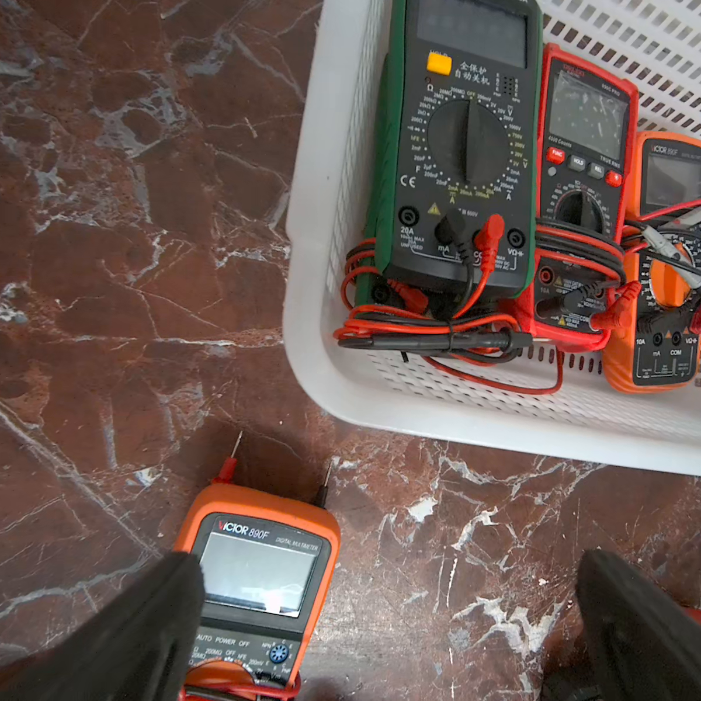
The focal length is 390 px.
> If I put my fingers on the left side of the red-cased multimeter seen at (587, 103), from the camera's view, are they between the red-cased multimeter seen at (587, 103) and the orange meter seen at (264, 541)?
yes
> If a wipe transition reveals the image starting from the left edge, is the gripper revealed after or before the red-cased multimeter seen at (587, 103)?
before
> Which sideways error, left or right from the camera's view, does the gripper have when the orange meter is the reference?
right
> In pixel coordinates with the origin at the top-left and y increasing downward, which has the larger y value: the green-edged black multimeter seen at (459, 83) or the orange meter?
the orange meter
